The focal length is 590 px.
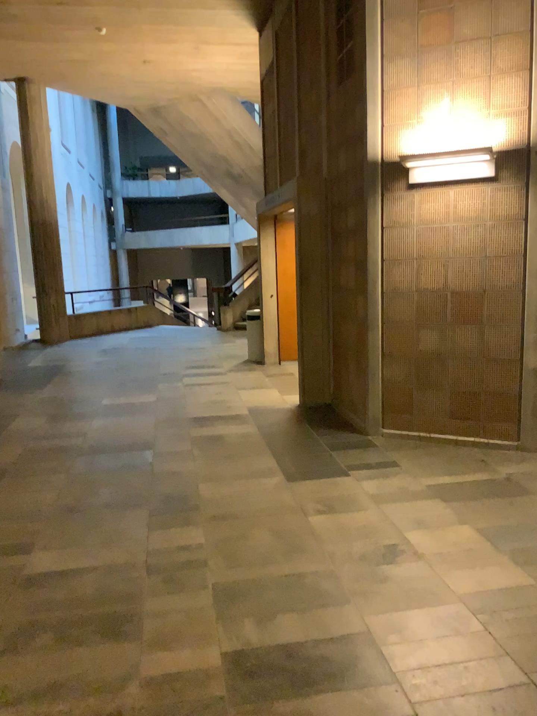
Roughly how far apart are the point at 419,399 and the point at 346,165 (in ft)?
6.66

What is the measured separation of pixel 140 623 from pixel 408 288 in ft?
10.5

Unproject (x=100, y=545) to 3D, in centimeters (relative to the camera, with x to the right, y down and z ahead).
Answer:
(-88, 103, 312)

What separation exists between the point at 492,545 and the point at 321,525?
88 centimetres

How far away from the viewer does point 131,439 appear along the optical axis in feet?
16.1

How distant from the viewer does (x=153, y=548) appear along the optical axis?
3082mm

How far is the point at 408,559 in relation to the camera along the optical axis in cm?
289

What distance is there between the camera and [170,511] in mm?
3520

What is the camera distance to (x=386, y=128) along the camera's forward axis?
178 inches

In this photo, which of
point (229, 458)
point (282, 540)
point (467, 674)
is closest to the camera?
point (467, 674)

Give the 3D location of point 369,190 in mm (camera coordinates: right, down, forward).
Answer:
(794, -1247, 4629)

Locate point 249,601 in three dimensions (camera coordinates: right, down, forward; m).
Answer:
(-0.08, 1.09, 2.58)

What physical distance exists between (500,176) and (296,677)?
11.7 ft

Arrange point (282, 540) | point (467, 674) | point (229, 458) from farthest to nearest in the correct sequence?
1. point (229, 458)
2. point (282, 540)
3. point (467, 674)

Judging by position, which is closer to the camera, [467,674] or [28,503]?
[467,674]

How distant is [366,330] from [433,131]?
1.58 meters

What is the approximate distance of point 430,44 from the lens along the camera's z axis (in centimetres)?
430

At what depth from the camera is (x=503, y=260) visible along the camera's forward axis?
14.2 feet

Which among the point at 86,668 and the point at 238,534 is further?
the point at 238,534

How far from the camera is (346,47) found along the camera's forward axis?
473cm

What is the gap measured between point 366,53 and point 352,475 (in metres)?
3.10

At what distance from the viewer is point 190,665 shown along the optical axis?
7.19ft
